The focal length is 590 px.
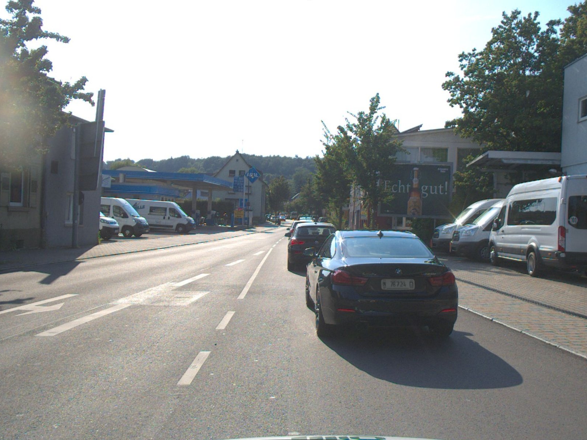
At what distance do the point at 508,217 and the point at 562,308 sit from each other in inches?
376

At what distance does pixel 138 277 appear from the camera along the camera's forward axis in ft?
53.2

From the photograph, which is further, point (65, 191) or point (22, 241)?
point (65, 191)

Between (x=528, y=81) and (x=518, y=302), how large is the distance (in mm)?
18922

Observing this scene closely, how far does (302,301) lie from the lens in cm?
1131

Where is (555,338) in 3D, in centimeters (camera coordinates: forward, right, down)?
(766, 342, 148)

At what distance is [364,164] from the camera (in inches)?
1156

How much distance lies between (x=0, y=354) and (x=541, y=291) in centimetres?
1073

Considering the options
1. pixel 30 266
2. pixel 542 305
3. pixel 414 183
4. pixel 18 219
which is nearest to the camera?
pixel 542 305

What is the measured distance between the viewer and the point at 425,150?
37112mm

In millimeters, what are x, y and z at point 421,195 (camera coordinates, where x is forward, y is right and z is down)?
(30954, 6740, -1210)

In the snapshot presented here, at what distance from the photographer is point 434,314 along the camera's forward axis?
682 centimetres

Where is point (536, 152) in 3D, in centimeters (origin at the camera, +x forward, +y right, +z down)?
(2727, 1132, -299)

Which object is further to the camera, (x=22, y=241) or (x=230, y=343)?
(x=22, y=241)

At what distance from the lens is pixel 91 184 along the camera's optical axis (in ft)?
83.2

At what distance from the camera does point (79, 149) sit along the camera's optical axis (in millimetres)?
25927

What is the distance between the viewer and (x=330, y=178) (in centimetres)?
4714

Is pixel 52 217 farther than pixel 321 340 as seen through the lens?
Yes

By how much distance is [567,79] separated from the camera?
2689 cm

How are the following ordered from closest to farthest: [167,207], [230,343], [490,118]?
1. [230,343]
2. [490,118]
3. [167,207]

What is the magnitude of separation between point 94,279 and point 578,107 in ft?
70.3

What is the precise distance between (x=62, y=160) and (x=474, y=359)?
76.2 ft

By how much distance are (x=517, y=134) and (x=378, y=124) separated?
275 inches
